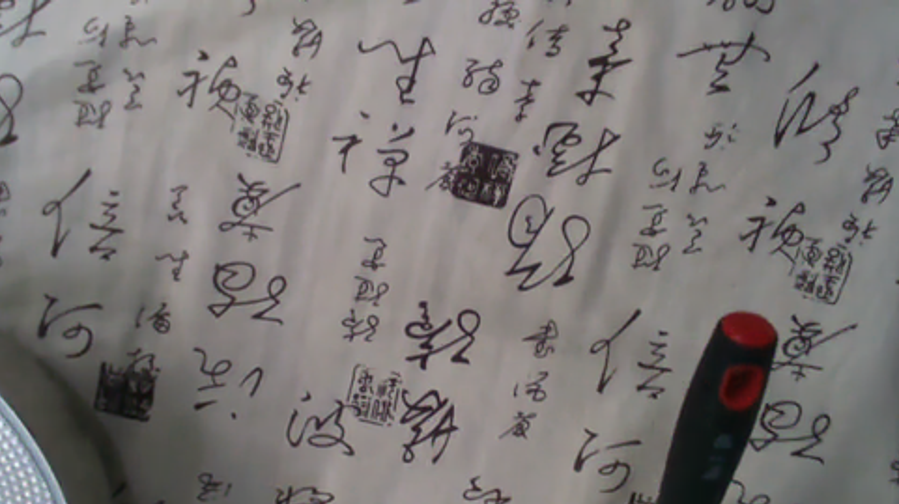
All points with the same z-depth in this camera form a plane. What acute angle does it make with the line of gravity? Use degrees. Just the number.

87

